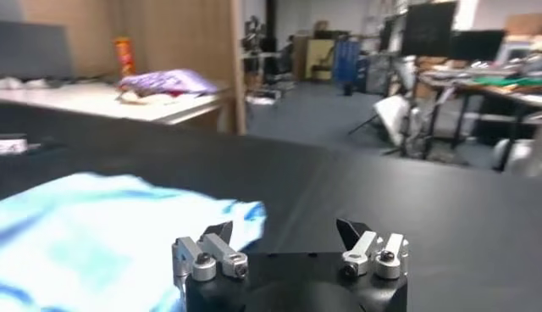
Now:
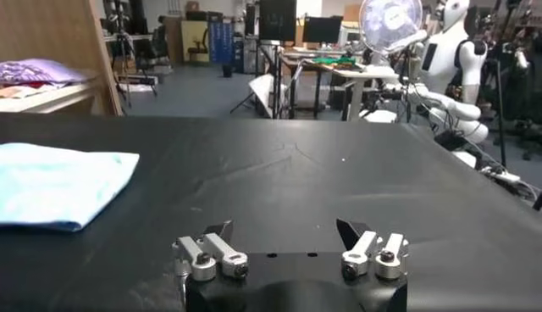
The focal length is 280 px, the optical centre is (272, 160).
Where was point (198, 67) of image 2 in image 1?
[319, 84]
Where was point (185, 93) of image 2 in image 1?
[304, 109]
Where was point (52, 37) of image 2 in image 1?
[198, 51]
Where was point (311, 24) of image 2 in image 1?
[462, 38]
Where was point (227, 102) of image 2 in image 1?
[346, 122]
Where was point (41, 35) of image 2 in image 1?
[190, 49]
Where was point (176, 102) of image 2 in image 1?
[295, 117]
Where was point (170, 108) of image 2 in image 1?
[288, 123]
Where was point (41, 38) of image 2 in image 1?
[189, 52]
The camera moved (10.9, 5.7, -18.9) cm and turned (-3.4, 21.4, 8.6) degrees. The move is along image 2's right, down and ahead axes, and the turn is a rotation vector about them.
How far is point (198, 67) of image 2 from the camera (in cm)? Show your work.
Match in image 1: (319, 84)
Lens distortion: small
Without the rotation = (319, 84) rotated by (3.4, -21.4, -8.6) degrees = (200, 66)
Shift in x = 200 - 198 = 2 px, too small to triangulate
Depth ≈ 658.6 cm
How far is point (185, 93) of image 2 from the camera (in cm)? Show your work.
Match in image 1: (304, 109)
Lens distortion: small
Without the rotation = (304, 109) rotated by (3.4, -21.4, -8.6) degrees = (188, 93)
Shift in x = 188 - 185 = 3 px, too small to triangulate
Depth ≈ 429.5 cm
